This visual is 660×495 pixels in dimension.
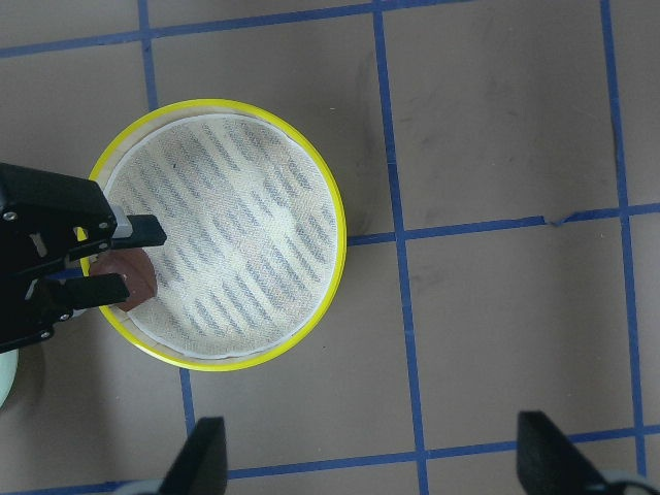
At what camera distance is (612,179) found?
0.501m

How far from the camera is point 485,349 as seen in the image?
1.678 ft

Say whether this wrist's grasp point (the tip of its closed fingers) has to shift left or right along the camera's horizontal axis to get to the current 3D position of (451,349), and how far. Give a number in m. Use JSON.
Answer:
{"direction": "right", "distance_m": 0.115}

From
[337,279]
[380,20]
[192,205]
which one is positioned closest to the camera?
[337,279]

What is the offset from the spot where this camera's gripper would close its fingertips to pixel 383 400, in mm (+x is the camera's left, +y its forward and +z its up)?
(-43, 355, -107)

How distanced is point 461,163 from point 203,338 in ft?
1.017

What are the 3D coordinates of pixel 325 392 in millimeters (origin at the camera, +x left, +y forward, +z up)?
(7, 515, -156)

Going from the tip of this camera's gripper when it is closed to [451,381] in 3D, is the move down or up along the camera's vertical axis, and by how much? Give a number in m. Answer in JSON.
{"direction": "down", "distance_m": 0.085}

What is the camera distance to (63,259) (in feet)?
0.873

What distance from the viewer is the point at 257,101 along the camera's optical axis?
1.637 feet

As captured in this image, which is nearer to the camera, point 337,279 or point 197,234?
point 337,279

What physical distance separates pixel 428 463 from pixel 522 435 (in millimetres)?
419

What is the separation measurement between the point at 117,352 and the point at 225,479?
41.9cm

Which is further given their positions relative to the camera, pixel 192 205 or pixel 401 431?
pixel 401 431

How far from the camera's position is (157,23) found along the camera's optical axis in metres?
0.496

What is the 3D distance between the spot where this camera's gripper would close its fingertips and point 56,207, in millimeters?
189

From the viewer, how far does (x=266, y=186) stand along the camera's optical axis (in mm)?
419

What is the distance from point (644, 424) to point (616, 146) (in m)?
0.299

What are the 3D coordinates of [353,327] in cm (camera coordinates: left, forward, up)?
(-2.2, 51.1, -8.5)

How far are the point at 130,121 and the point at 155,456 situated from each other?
1.183 ft

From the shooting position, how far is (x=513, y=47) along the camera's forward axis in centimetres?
49.4

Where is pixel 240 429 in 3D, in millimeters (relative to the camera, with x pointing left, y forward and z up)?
(99, 518, -197)

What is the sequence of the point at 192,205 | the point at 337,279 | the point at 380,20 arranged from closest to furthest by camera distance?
the point at 337,279 → the point at 192,205 → the point at 380,20

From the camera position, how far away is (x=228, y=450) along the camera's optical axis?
520 millimetres

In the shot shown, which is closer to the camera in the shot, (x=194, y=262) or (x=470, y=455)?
(x=194, y=262)

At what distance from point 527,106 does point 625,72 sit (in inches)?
4.24

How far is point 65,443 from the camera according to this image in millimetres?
520
